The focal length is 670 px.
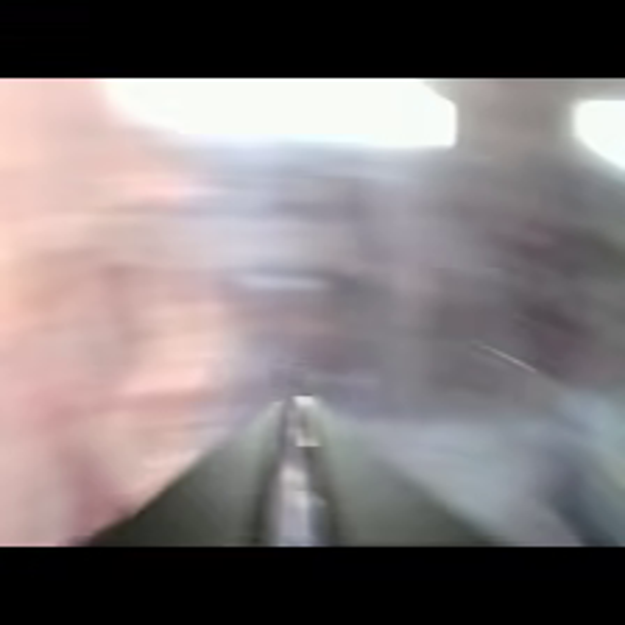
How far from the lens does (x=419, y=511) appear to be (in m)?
0.114
